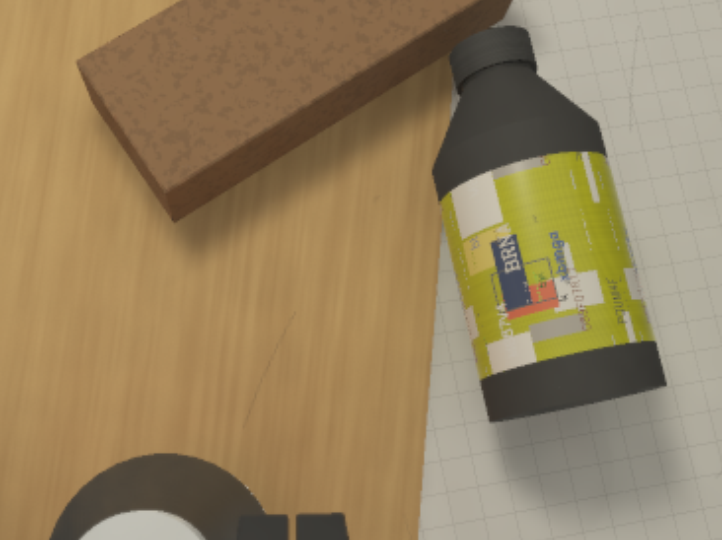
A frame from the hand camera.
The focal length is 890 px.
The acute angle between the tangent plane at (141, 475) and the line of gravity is 27 degrees.
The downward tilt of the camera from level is 74 degrees.
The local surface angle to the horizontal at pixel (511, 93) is 35 degrees.
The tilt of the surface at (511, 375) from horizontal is 57 degrees.
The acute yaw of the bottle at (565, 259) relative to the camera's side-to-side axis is 78 degrees.
